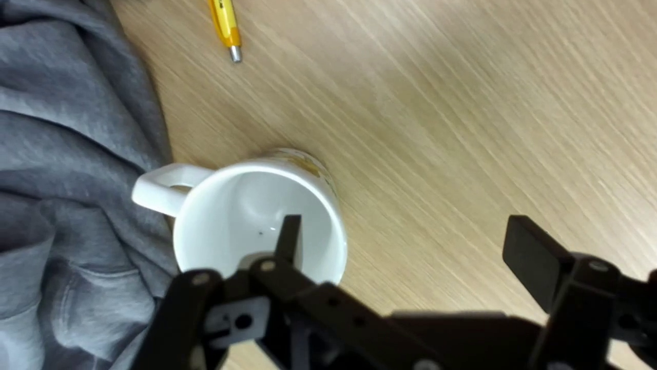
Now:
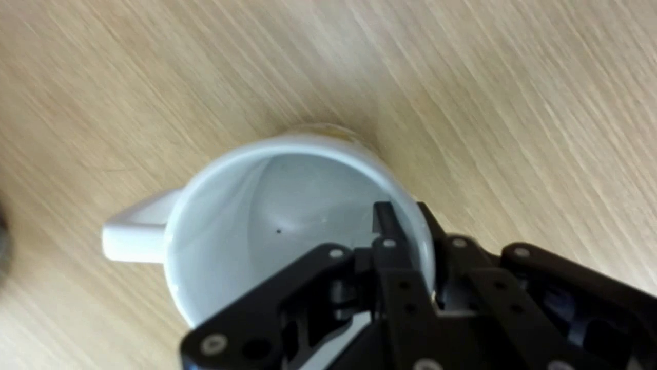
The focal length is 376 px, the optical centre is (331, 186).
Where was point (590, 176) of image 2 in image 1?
[636, 226]
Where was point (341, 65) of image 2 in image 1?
[449, 169]
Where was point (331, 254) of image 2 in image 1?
on the gripper
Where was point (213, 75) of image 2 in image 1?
[356, 185]
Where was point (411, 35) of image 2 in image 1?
[500, 145]
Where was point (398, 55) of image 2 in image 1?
[490, 159]
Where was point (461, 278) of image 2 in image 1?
on the gripper
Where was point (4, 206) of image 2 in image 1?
hidden
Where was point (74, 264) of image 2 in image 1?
hidden
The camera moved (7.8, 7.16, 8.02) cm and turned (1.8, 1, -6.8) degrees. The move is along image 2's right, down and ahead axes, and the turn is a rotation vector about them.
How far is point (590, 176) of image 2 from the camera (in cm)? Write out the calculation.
Same point in image 1: (636, 226)
Lens distortion: small
Without the rotation = (636, 226) rotated by (-1.8, -1, 6.8) degrees = (619, 273)
Parallax in y = 273 − 176 = 97 px
Pixels from centre = 273 − 186 = 87 px
Depth = (focal length × move down − pixels from centre × move ahead) ÷ parallax = (376 × 7.16 − 87 × 8.02) ÷ 97 = (2692.16 − 697.74) ÷ 97 = 1994.42 ÷ 97 = 20.6 cm
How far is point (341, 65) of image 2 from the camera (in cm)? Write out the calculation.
Same point in image 1: (449, 169)
Lens distortion: small
Without the rotation = (449, 169) rotated by (-1.8, -1, 6.8) degrees = (442, 194)
Parallax in y = 194 − 65 = 129 px
Pixels from centre = 194 − 186 = 8 px
Depth = (focal length × move down − pixels from centre × move ahead) ÷ parallax = (376 × 7.16 − 8 × 8.02) ÷ 129 = (2692.16 − 64.16) ÷ 129 = 2628 ÷ 129 = 20.4 cm
